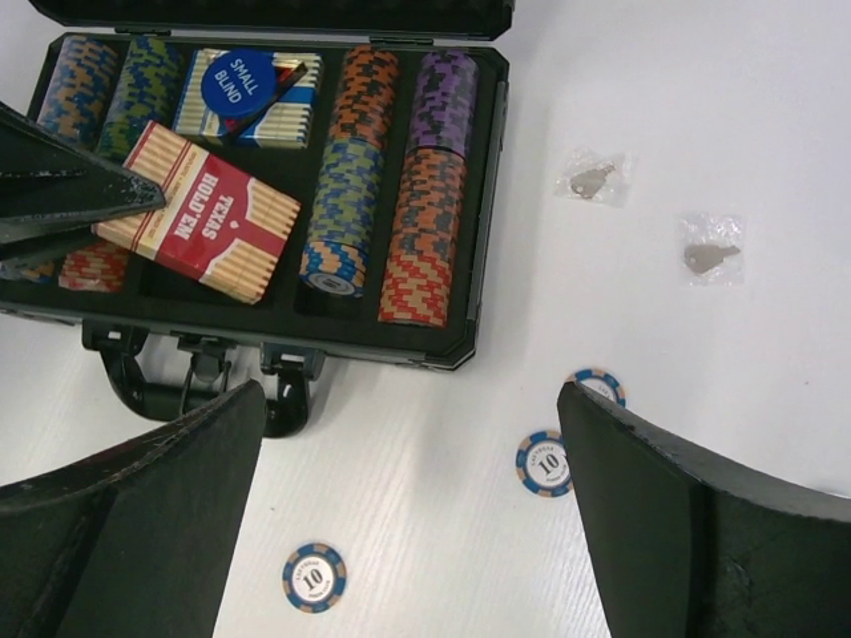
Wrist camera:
### Tell me the distance between the camera and the plastic bag near x=710, y=238.
35 centimetres.

### how far forward must the claw go to be level with the blue disc near x=237, y=85
24 centimetres.

